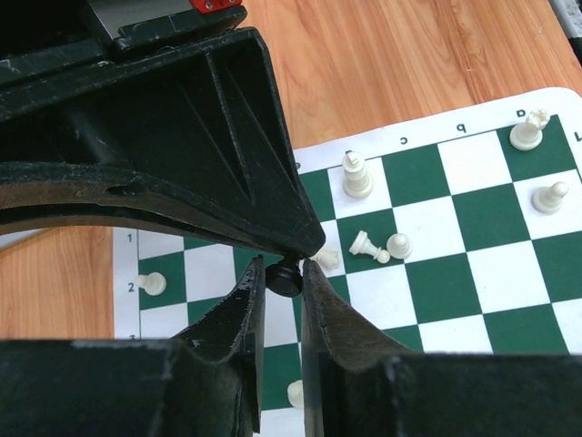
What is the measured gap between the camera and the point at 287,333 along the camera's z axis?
24.9cm

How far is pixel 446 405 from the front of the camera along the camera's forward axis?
32mm

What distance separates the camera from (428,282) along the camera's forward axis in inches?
9.36

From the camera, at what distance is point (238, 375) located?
4.3 cm

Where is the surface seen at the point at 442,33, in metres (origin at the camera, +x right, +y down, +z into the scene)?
(0.109, -0.133, 0.282)

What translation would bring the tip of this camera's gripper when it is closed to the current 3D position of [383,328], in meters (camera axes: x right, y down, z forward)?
(0.058, 0.047, 0.088)

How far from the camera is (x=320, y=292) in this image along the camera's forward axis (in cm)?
10.8

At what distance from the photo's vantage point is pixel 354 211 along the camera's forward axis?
0.261 meters

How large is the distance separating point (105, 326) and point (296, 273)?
0.669 feet

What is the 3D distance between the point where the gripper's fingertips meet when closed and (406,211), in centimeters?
13.0

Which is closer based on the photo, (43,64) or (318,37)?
(43,64)

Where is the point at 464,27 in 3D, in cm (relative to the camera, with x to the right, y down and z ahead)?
(12.3, -13.5, 27.9)

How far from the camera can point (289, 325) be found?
250mm

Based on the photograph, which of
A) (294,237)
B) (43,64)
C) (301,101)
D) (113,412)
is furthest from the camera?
(301,101)

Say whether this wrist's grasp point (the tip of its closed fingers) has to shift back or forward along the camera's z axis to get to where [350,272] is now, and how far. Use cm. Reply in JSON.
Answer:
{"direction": "forward", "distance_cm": 10.1}

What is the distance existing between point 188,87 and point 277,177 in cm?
4.1

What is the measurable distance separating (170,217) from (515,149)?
22.5 centimetres

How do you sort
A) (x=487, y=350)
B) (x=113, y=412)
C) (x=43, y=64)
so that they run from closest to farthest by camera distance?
(x=113, y=412) < (x=43, y=64) < (x=487, y=350)

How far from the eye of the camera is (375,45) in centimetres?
29.2

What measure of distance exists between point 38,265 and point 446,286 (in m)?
0.304

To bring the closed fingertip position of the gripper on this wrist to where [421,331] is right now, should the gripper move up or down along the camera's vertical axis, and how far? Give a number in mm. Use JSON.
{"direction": "down", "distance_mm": 48}

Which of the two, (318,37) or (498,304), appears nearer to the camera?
(498,304)

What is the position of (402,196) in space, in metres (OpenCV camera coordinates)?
(0.072, -0.014, 0.256)

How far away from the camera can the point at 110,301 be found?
0.943 ft

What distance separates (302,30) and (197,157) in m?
0.236

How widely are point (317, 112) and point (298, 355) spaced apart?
0.169m

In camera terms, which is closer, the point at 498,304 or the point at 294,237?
the point at 294,237
